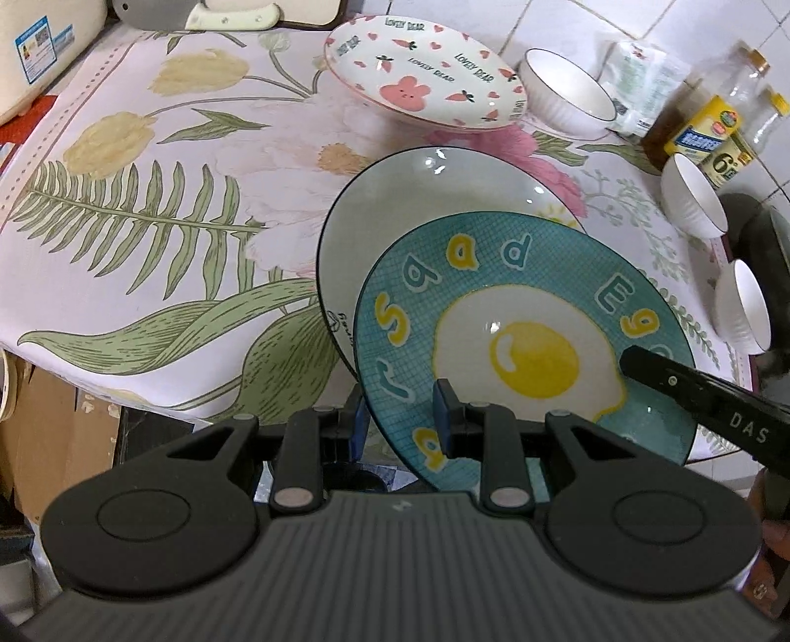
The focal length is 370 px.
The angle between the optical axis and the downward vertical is 23 deg.
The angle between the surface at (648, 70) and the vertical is 25 deg.
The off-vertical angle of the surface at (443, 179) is 60 deg.
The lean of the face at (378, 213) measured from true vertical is 66 deg.
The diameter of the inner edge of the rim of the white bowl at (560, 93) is 11.2 cm.
